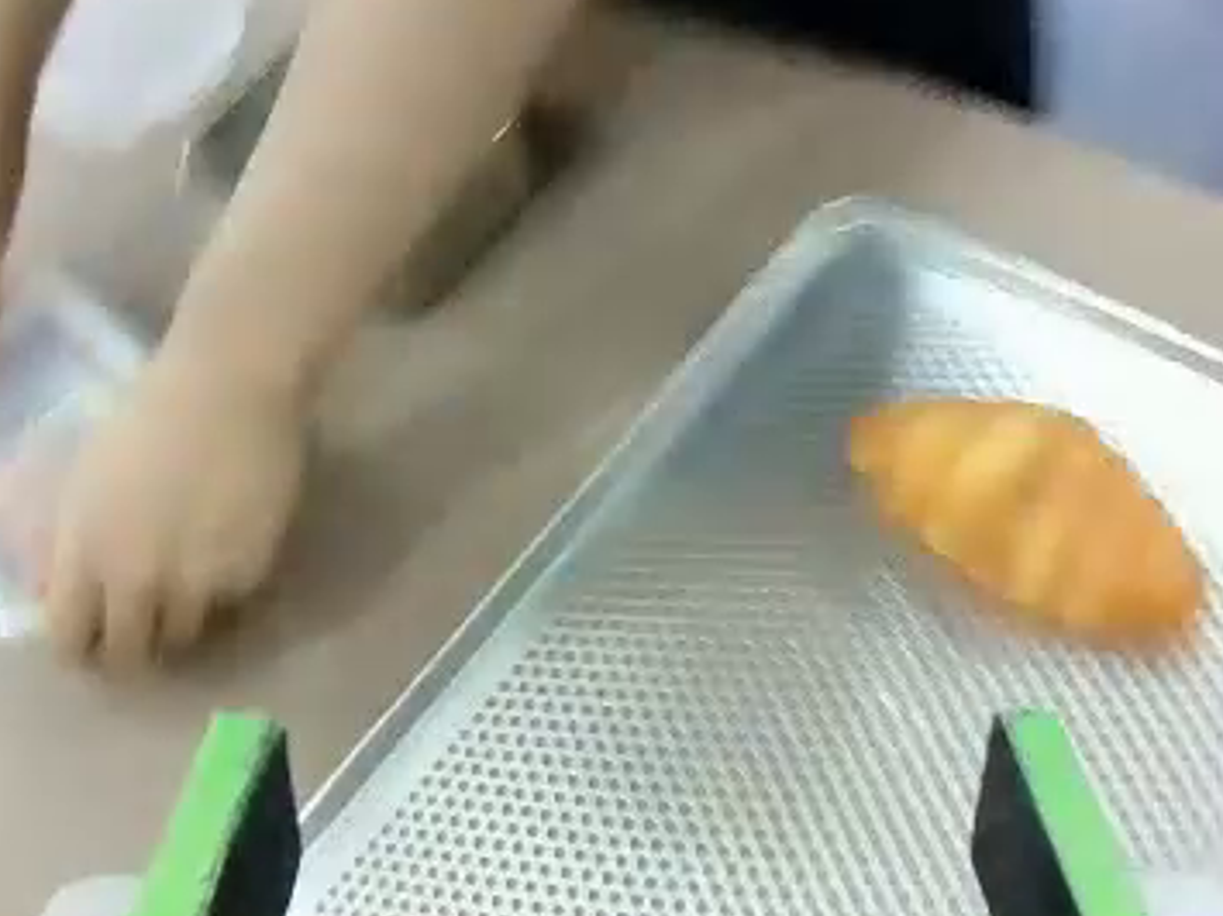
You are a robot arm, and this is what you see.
If the golden croissant stays put, which way does the perforated tray at (642, 910) go to reach it, right or left?
Answer: Right
In image coordinates, must the golden croissant move up or down to reach the perforated tray at (642, 910)?
Answer: Down
Would the golden croissant be too wide for fingers opened to 3.3 centimeters?
Answer: Yes
